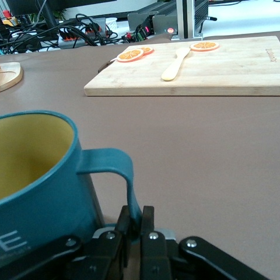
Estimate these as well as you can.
the spot at pixel (129,117) vs the spot at pixel (90,202) nearer - the spot at pixel (90,202)
3D dist the spot at pixel (90,202) to the spot at pixel (244,268) - 8.5 centimeters
lens-to-spot at pixel (257,24) distance - 64.8 centimeters
depth of the spot at pixel (135,105) - 34.4 centimeters
